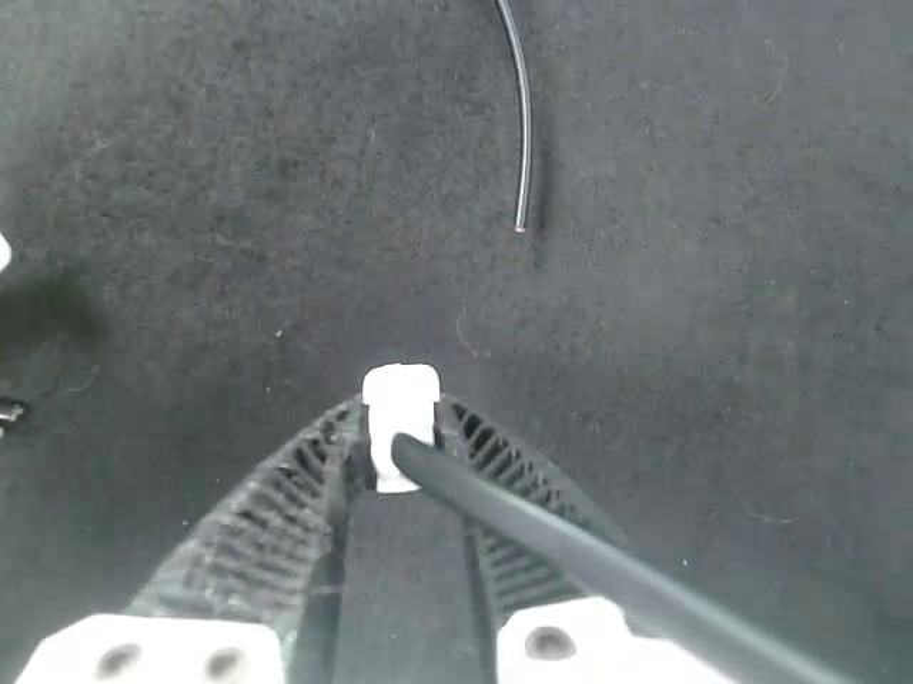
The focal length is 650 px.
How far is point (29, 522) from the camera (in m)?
0.170
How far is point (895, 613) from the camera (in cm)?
17.9
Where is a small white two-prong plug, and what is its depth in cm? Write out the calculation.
Location: (398, 416)
Endpoints: (368, 428), (432, 428)
Size in pixels = 432 - 368 = 64 px
Actual size ≈ 1.2 cm
Depth = focal length * actual size / size in pixels = 650 * 1.2 / 64 = 12.2 cm
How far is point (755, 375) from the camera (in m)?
0.186
